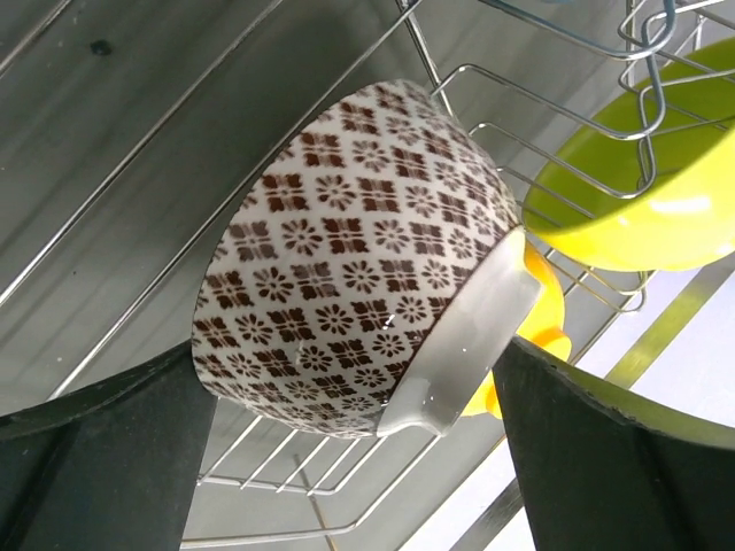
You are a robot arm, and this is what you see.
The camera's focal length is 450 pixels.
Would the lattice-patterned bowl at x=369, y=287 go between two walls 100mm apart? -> Yes
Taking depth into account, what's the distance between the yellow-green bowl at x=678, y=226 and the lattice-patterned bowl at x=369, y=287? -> It's about 141mm.
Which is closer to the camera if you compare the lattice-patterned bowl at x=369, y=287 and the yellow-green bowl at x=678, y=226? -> The nearer one is the lattice-patterned bowl.
